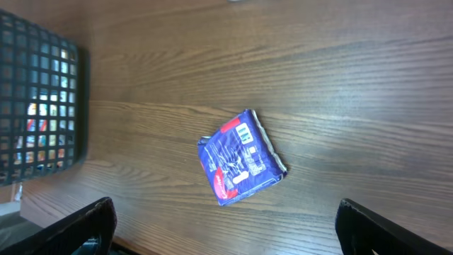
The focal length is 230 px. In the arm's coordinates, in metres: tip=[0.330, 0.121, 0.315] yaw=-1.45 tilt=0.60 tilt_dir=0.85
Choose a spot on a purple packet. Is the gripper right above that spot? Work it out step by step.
Purple packet: pixel (241, 158)
Where the gripper would land: (304, 148)
Gap right in the picture ≈ -0.094 m
Gap up in the picture ≈ -0.016 m
Picture right, in the arm's axes = (cos(yaw), sin(yaw)) = (cos(-1.45), sin(-1.45)) = (0.121, -0.993)
Picture up, in the arm's axes = (-sin(yaw), cos(yaw)) = (0.993, 0.121)
Move = gap right × picture right + gap up × picture up = -0.094 × (0.121, -0.993) + (-0.016) × (0.993, 0.121) = (-0.027, 0.091) m
Goal = tip + move = (0.330, 0.121) + (-0.027, 0.091) = (0.303, 0.212) m
Length of the move = √((-0.027)² + 0.091²) = 0.095 m
Lined up (within 0.02 m)? 0.095 ≥ 0.02, so no
